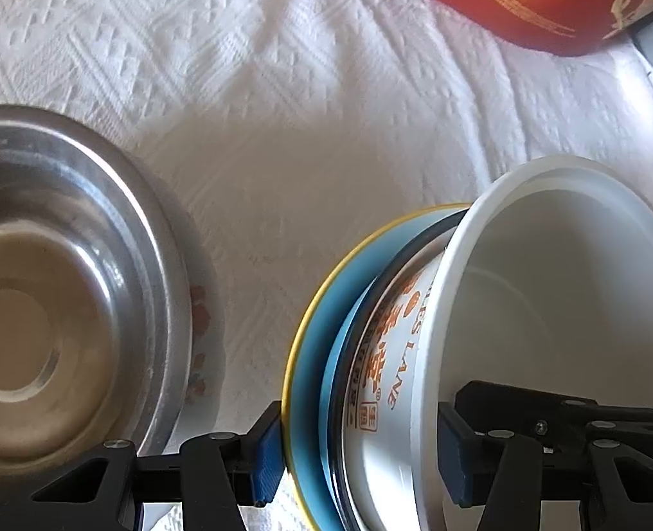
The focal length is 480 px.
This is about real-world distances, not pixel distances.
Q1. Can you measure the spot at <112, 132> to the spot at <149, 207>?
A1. around 8.8 cm

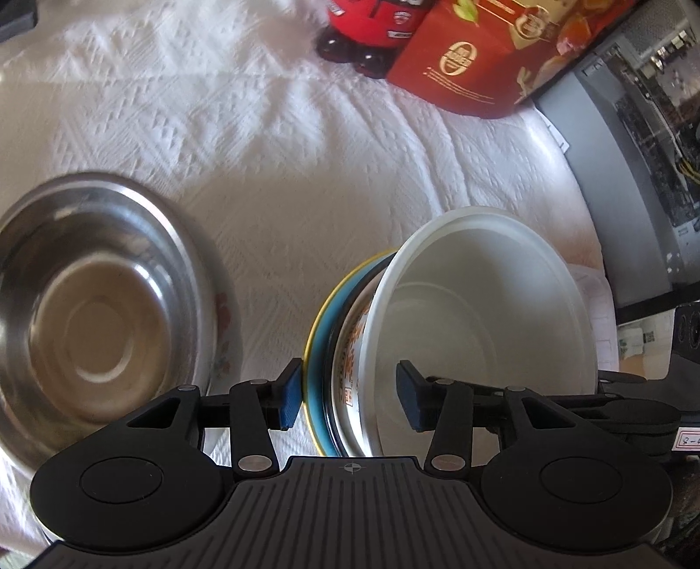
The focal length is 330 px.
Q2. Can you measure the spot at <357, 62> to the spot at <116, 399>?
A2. around 37.7 cm

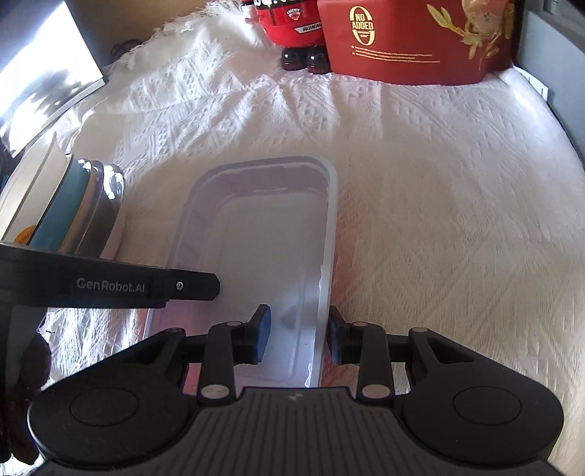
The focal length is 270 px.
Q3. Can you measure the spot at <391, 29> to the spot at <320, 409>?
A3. around 29.7 cm

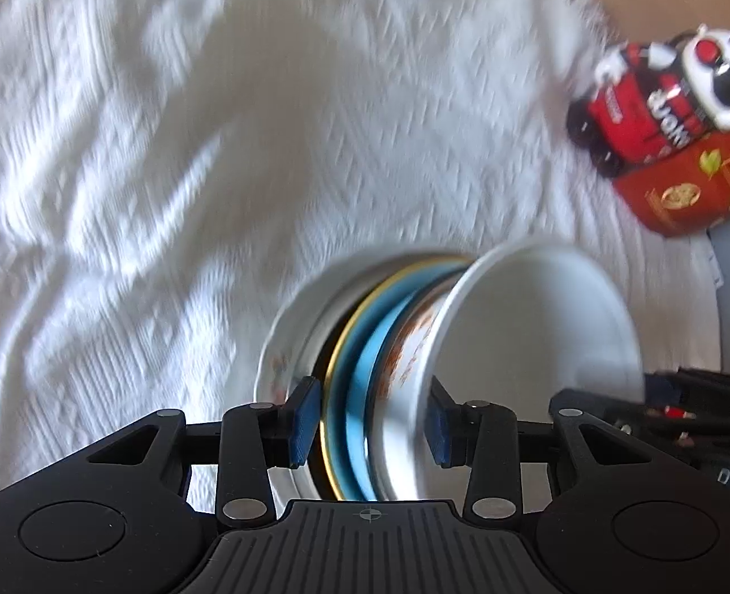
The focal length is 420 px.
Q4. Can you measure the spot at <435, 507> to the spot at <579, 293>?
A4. around 13.9 cm

